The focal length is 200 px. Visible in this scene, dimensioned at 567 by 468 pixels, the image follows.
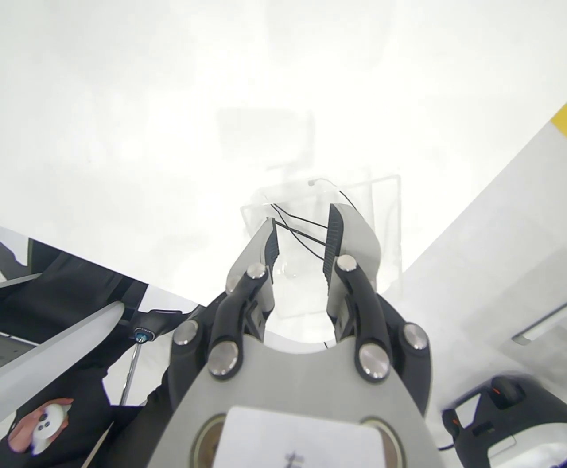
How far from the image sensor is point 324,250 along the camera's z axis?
0.18 meters

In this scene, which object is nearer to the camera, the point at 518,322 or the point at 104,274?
the point at 104,274

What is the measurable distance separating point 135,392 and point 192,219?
2.09 m

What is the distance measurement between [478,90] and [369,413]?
0.611 feet

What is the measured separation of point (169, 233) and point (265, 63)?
0.15 metres

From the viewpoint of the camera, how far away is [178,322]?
2.145 feet

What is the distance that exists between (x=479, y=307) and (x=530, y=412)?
2.164 feet

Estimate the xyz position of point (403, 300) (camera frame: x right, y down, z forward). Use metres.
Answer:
(0.544, 0.428, 1.036)

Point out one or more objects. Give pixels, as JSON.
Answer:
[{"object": "zip ties", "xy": [292, 230]}, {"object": "clear tray", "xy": [385, 208]}]

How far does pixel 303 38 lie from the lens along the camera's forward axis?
0.396ft

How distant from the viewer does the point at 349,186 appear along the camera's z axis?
15.6 centimetres

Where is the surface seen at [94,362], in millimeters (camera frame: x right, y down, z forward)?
(-662, 460, 631)

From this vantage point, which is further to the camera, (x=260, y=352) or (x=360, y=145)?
(x=360, y=145)

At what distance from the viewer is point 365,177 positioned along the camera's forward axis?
0.502 feet

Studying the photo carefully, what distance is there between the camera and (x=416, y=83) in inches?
5.10

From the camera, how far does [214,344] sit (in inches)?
2.41

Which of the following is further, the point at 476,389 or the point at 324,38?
the point at 476,389

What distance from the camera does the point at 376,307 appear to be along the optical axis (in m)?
0.07
